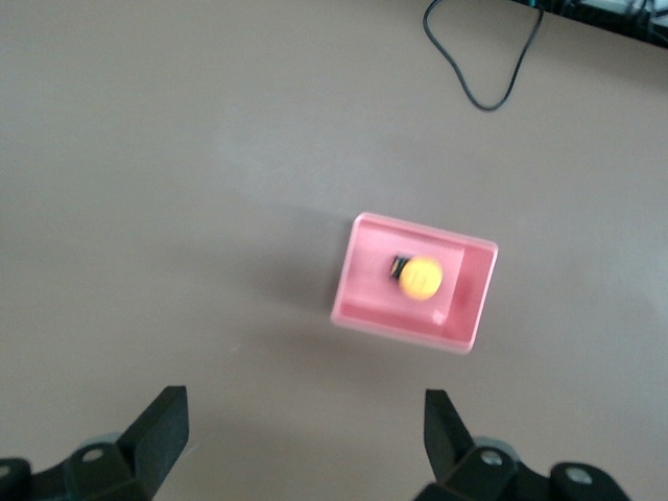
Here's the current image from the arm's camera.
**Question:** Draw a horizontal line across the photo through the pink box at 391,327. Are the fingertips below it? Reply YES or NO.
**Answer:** YES.

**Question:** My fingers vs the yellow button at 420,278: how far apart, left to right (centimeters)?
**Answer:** 9.1 centimeters right.

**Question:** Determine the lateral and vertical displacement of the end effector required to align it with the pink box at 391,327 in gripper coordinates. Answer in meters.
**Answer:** 0.071 meters right; 0.050 meters down.

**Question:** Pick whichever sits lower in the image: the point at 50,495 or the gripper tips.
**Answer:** The point at 50,495.

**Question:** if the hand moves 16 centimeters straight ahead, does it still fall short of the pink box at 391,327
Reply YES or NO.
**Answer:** YES.

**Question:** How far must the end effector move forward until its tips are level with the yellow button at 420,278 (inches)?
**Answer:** 8.6 inches.

